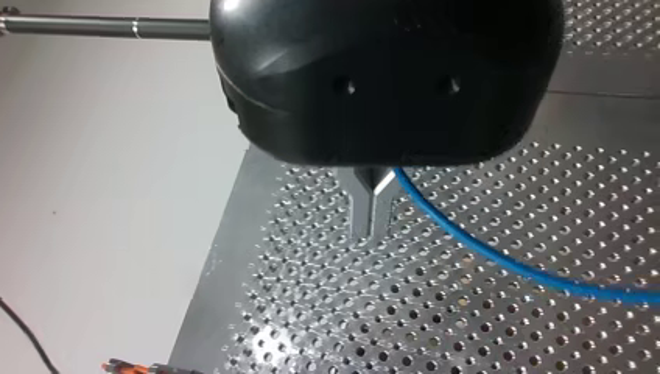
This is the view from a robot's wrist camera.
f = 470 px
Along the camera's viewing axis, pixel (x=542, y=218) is 0.44 metres out.
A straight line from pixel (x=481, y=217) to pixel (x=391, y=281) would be 0.11 metres long.
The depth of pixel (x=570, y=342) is 0.39 metres.
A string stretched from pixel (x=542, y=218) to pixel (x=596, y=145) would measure 0.10 metres.
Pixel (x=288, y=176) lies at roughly 0.50 metres from the camera.
